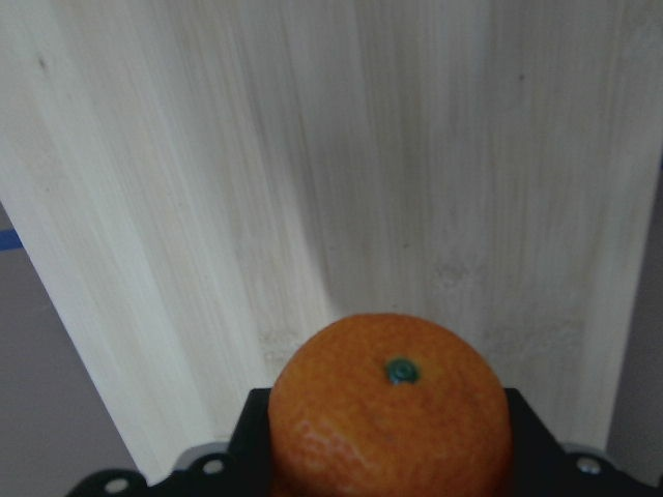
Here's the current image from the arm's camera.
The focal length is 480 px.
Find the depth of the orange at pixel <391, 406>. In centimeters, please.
about 11.8 cm
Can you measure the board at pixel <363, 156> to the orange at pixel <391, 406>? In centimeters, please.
about 8.5 cm
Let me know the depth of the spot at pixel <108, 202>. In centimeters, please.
about 19.1 cm
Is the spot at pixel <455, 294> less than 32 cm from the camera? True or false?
true
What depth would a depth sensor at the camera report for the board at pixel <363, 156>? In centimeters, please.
about 16.6 cm
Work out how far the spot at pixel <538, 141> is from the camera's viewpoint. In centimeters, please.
about 15.5 cm
